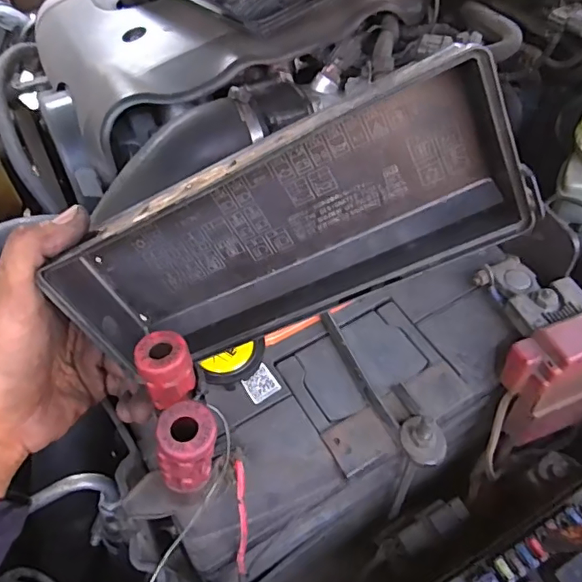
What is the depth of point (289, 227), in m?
0.23
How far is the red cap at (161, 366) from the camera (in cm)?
22.2
